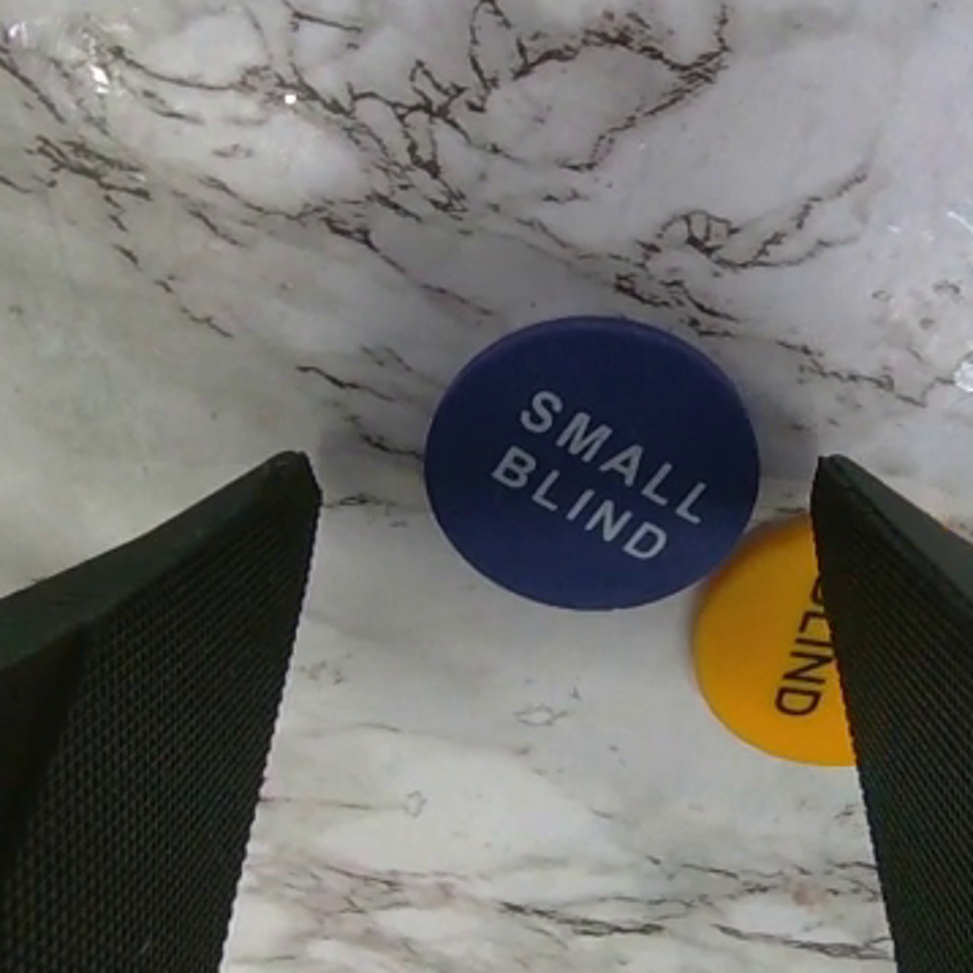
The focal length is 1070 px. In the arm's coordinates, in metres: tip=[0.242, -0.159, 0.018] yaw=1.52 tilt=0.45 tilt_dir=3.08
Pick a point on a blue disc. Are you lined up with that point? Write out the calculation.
Blue disc: pixel (591, 447)
Spot straight below the gripper: (561, 479)
Error right in the picture: about 0.004 m
Error up in the picture: about 0.006 m
Picture right, in the arm's axes = (cos(yaw), sin(yaw)) = (cos(1.52), sin(1.52)) = (0.051, 0.999)
Picture up, in the arm's axes = (-sin(yaw), cos(yaw)) = (-0.999, 0.051)
Move = error right * picture right + error up * picture up = 0.004 * (0.051, 0.999) + 0.006 * (-0.999, 0.051) = (-0.006, 0.004) m
Goal = tip + move = (0.242, -0.159) + (-0.006, 0.004) = (0.236, -0.155) m
Length of the move = sqrt((-0.006)^2 + 0.004^2) = 0.007 m
Lined up (within 0.02 m)? 0.007 < 0.02, so yes
